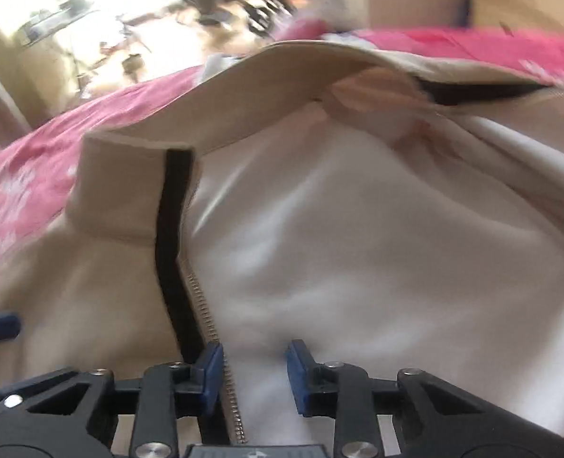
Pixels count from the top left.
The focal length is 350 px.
So how far away from us is pixel (x=384, y=397) in this picture? Approx. 8.1 cm
Pixel (x=379, y=297) or pixel (x=5, y=205): which one is nearer the camera? Pixel (x=379, y=297)
For the log: distance between pixel (x=318, y=109) and pixel (x=384, y=397)? Approx. 20.4 cm
Is it pixel (x=264, y=0) or pixel (x=150, y=415) that's farther from the camera? Pixel (x=264, y=0)
Work out which of pixel (x=277, y=284) and pixel (x=318, y=109) is closer to the camera. Pixel (x=277, y=284)
